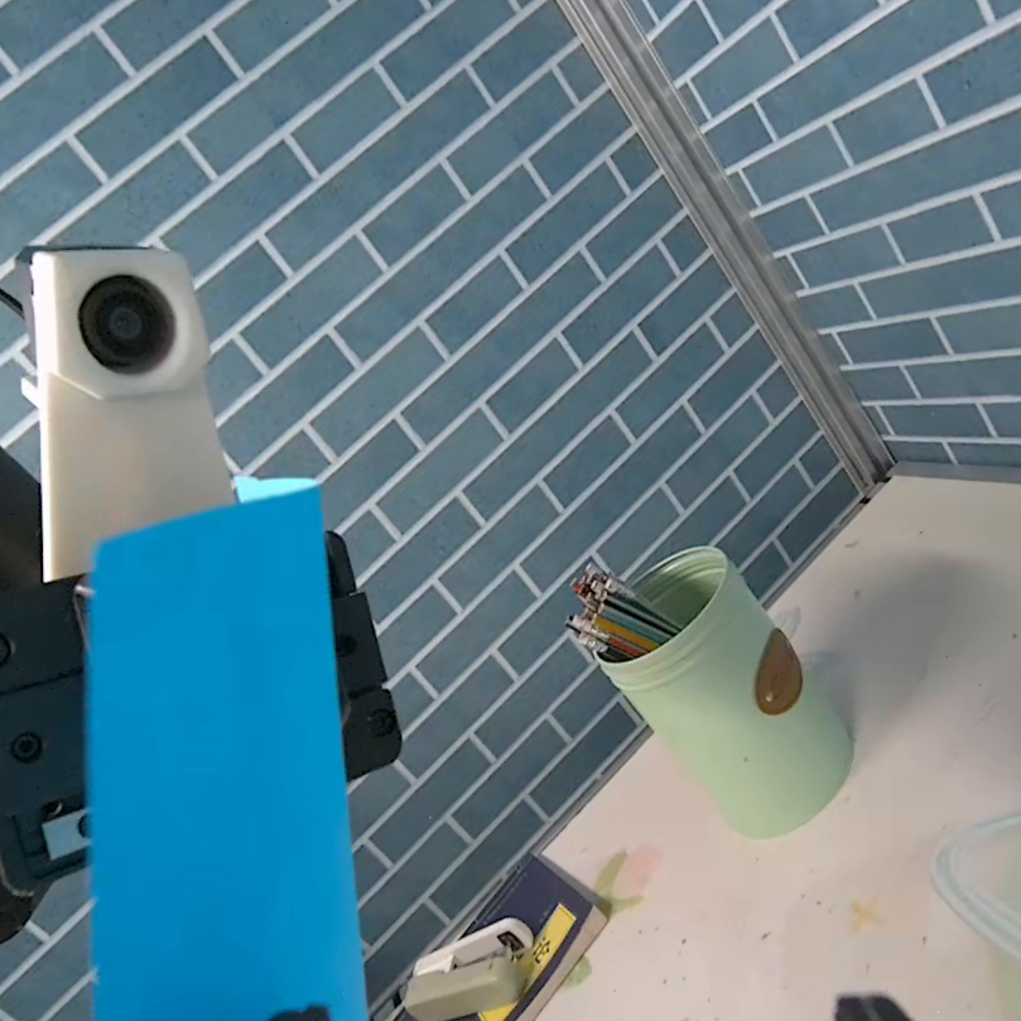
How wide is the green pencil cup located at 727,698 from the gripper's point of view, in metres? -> 0.097
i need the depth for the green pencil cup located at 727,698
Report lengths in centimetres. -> 52.3
